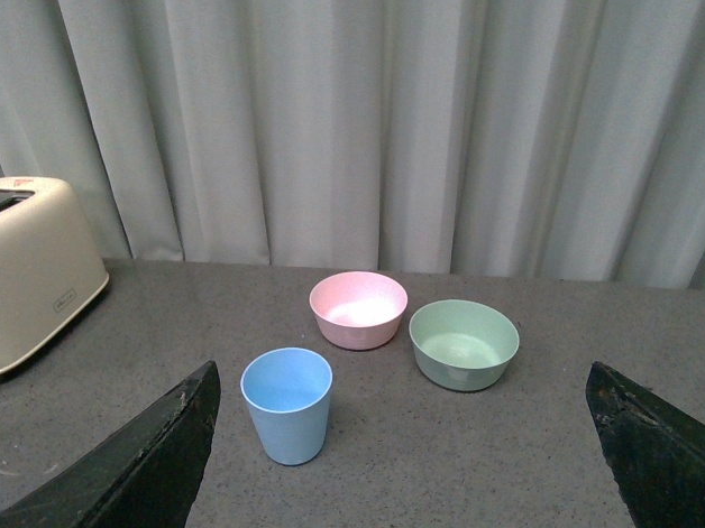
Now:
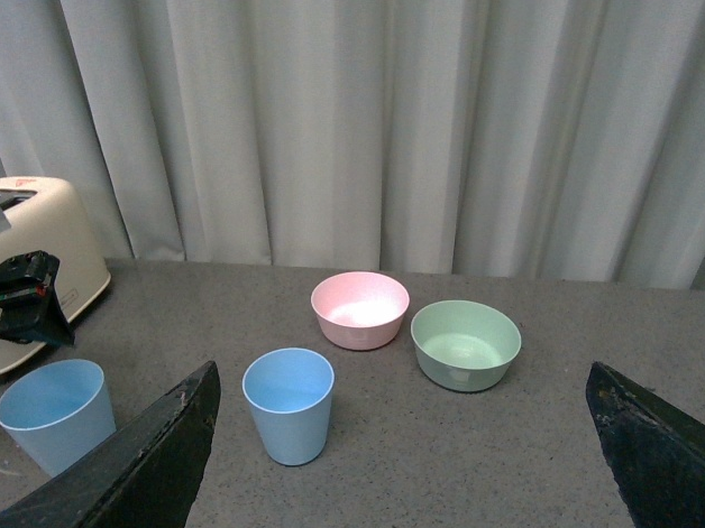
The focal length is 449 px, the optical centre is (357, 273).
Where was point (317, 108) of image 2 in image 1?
[315, 108]
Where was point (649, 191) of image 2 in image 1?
[647, 190]
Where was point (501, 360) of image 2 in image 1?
[499, 359]
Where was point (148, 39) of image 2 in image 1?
[146, 40]
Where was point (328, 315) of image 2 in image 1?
[326, 315]
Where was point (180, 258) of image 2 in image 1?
[178, 258]
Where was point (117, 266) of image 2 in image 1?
[115, 266]
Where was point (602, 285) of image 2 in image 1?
[600, 284]
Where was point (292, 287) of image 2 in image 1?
[291, 287]
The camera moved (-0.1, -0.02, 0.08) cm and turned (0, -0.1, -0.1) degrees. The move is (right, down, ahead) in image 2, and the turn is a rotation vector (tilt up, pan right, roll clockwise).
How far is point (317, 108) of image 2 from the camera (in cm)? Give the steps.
Same point in image 1: (315, 108)
Lens distortion: small
With the camera's turn undone = (315, 108) rotated by (0, 0.1, 0.1) degrees = (316, 108)
Shift in x = 316 − 317 = -1 px, too small to triangulate
Depth ≈ 57.2 cm
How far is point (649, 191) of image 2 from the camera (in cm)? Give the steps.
Same point in image 1: (647, 190)
Lens distortion: small
With the camera's turn undone = (647, 190) rotated by (0, 0.1, 0.1) degrees = (648, 190)
Shift in x = 648 − 649 = -1 px, too small to triangulate
Depth ≈ 63.4 cm
